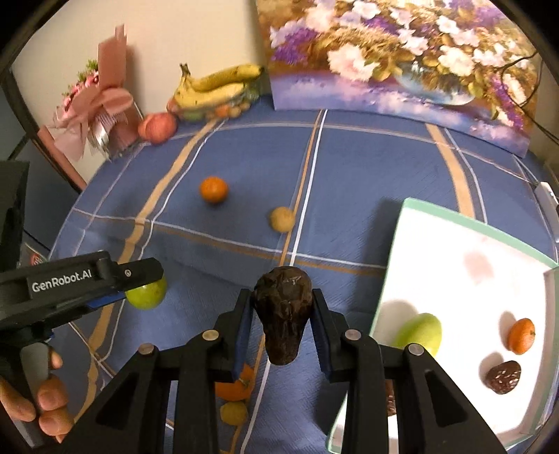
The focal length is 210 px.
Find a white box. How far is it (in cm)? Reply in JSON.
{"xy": [402, 244], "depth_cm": 18.4}
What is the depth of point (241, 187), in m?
0.262
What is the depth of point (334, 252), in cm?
19.8
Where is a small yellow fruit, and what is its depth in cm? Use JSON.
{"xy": [233, 412], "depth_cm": 12.2}
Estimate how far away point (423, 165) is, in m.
0.226
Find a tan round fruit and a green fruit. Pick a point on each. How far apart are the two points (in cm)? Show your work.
Tan round fruit: pixel (282, 219), depth ≈ 20.7 cm
Green fruit: pixel (419, 332), depth ≈ 11.6 cm
Offset in the image plane ≈ 12.7 cm
Depth offset = 20.7 - 11.6 = 9.1 cm
Distance = √(offset in the image plane² + depth offset²) = √(12.7² + 9.1²) = 15.6 cm
